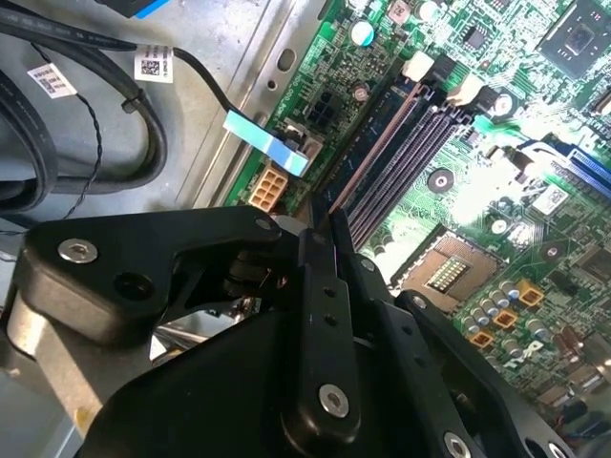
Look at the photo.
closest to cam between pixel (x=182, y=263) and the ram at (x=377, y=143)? From the camera's viewpoint, the closer of pixel (x=182, y=263) and the ram at (x=377, y=143) is pixel (x=182, y=263).
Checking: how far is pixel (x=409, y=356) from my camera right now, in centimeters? The z-distance from the camera to pixel (x=409, y=356) is 8.1 centimetres.
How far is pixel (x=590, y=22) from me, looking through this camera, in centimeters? Pixel (x=590, y=22) sits 14.1 centimetres from the camera.
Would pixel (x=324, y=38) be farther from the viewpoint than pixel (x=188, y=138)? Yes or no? No.
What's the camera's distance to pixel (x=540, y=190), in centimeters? The distance from the camera to pixel (x=540, y=190) is 17.5 centimetres.
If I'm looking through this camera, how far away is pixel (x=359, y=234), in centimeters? From where the picture was taken, pixel (x=359, y=234) is about 18.0 centimetres away.
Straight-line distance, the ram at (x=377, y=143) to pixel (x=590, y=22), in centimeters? A string stretched from the ram at (x=377, y=143) to pixel (x=590, y=22) would measure 9.2 centimetres.
